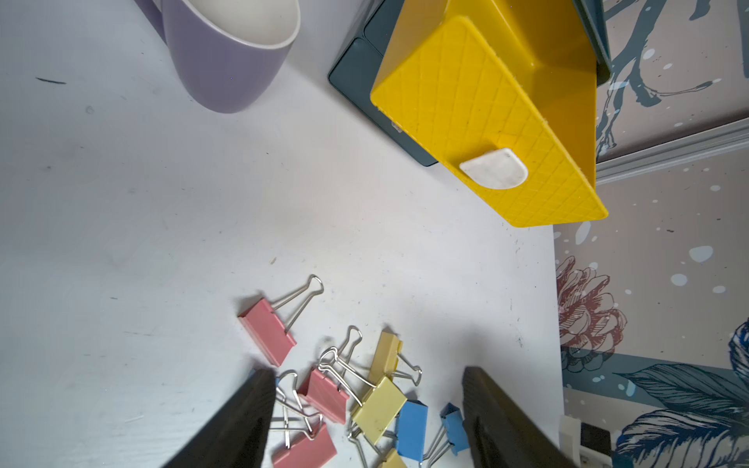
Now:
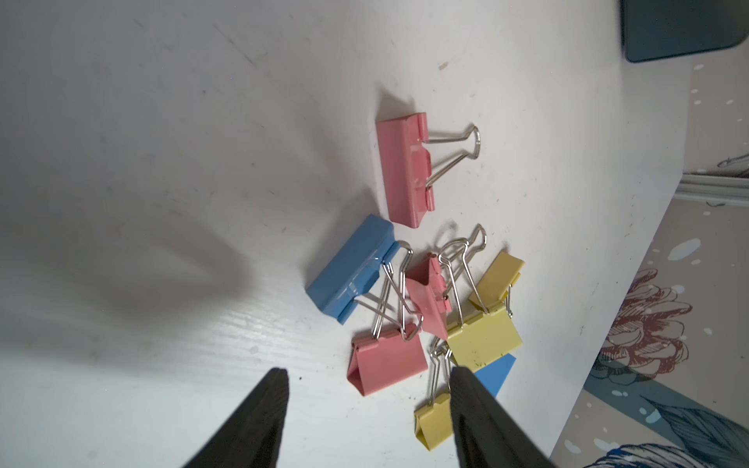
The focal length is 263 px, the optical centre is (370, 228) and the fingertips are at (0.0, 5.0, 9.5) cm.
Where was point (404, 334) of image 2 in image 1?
[310, 434]
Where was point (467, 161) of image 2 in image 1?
[317, 296]
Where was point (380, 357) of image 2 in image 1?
[295, 460]
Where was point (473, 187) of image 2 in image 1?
[332, 307]
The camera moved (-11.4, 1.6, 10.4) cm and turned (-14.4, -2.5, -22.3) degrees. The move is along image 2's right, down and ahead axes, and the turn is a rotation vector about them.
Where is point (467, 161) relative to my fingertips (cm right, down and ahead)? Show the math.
Match in image 1: (317, 296)
Lens distortion: small
With the camera's turn undone = (317, 296) rotated by (14.4, 2.5, 22.3) degrees = (321, 208)
Parallax in x = 321 - 467 = -146 px
Pixels from centre = 321 - 370 = -49 px
Depth = (focal length × move right - pixels from centre × move ahead) / parallax = (263 × (-11.4) - (-49) × 10.4) / (-146) = (-2998.2 - (-509.6)) / (-146) = -2488.6 / (-146) = 17.0 cm
Right of the camera ≈ 6.4 cm
Down from the camera ≈ -4.1 cm
Offset = (right, down, depth) - fingertips = (6.4, -4.1, 17.0) - (0.0, 5.0, 9.5) = (6.4, -9.1, 7.5) cm
Would closing now pinch that exact spot? no
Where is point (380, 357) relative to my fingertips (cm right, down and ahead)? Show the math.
Match in image 1: (295, 460)
Lens distortion: small
With the camera's turn undone = (295, 460) rotated by (14.4, 2.5, 22.3) degrees = (259, 327)
Parallax in x = 259 - 380 = -121 px
Pixels from centre = 259 - 370 = -111 px
Depth = (focal length × move right - pixels from centre × move ahead) / parallax = (263 × (-11.4) - (-111) × 10.4) / (-121) = (-2998.2 - (-1154.4)) / (-121) = -1843.8 / (-121) = 15.2 cm
Right of the camera ≈ 0.6 cm
Down from the camera ≈ 7.0 cm
Offset = (right, down, depth) - fingertips = (0.6, 7.0, 15.2) - (0.0, 5.0, 9.5) = (0.6, 2.0, 5.7) cm
Would closing now pinch that exact spot? no
